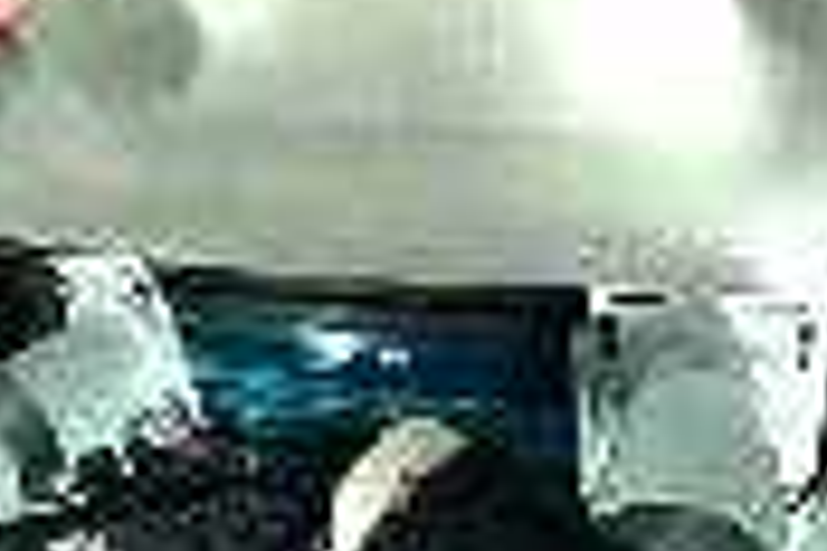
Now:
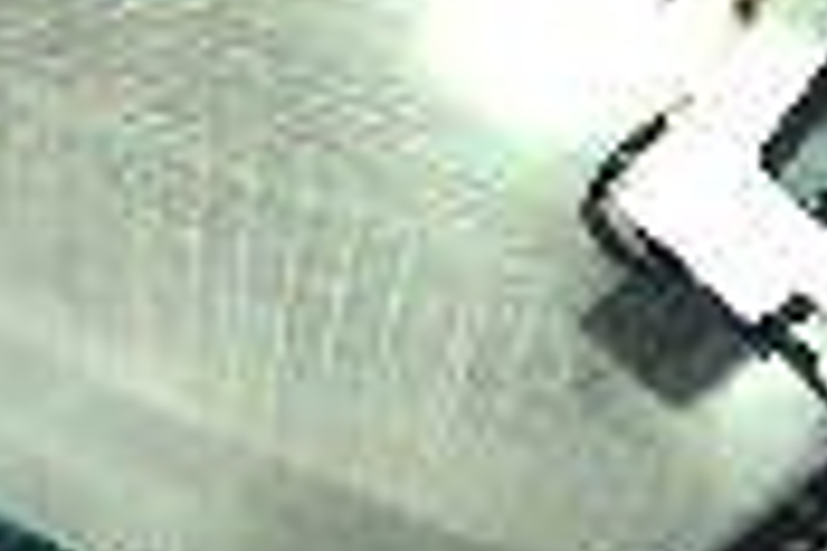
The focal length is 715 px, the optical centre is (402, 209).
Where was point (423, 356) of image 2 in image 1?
[471, 22]
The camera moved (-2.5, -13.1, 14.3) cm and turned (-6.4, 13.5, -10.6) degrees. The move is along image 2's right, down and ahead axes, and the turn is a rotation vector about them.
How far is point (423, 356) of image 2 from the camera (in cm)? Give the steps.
In image 1: (471, 22)
Lens distortion: small
Without the rotation = (471, 22) rotated by (6.4, -13.5, 10.6) degrees = (344, -65)
Parallax in y = -65 − 356 = -421 px
Pixels from centre = -65 − 209 = -274 px
Depth = (focal length × move down − pixels from centre × move ahead) ÷ parallax = (715 × (-13.1) − (-274) × 14.3) ÷ (-421) = (-9366.5 − (-3918.2)) ÷ (-421) = -5448.3 ÷ (-421) = 12.9 cm
